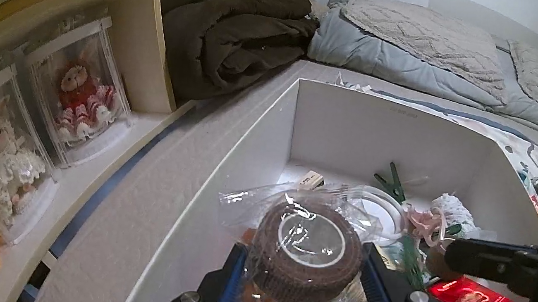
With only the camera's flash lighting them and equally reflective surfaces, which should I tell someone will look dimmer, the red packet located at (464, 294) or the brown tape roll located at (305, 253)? the red packet
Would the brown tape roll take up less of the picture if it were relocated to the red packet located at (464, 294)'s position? yes
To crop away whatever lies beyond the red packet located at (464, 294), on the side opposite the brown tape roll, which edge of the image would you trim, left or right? right
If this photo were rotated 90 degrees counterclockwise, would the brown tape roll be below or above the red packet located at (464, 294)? below
